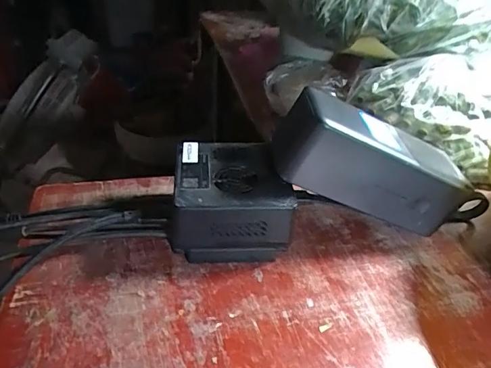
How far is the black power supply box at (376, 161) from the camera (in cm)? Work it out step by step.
Edges: (279, 123), (455, 211)
Physical size ≈ 13.4 cm
Size in pixels = √((455 - 279)² + (211 - 123)²) = 197 px
Focal length ≈ 420 px
Depth = focal length · physical size / size in pixels = 420 · 13.4 / 197 = 28.6 cm
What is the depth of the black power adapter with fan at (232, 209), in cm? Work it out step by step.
Edges: (173, 202), (297, 202)
Physical size ≈ 8.5 cm
Size in pixels = 297 - 173 = 124 px
Depth = focal length · physical size / size in pixels = 420 · 8.5 / 124 = 28.8 cm
